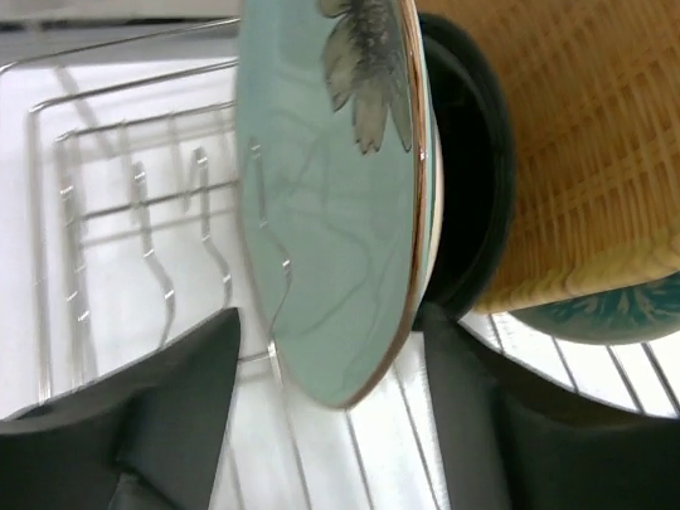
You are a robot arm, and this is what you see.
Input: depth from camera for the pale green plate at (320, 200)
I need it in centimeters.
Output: 20 centimeters
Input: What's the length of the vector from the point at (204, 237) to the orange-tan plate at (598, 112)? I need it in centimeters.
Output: 23 centimeters
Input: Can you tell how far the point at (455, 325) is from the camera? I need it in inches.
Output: 5 inches
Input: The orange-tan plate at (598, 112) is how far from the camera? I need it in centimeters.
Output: 18 centimeters
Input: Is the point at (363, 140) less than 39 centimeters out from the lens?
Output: Yes
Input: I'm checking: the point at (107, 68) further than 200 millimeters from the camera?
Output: Yes
